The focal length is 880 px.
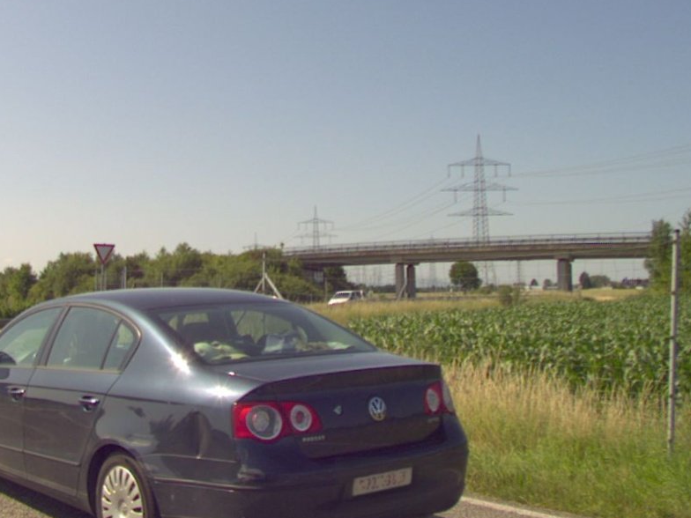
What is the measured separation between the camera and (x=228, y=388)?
5268 mm

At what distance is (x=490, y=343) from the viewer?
4659mm

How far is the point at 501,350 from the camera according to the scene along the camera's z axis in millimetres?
4695

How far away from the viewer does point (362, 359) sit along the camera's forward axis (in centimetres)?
407

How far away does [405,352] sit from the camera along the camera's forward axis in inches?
168

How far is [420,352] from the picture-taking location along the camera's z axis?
4.21m

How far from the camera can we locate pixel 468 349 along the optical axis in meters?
4.53

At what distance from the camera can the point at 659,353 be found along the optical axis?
47.1ft
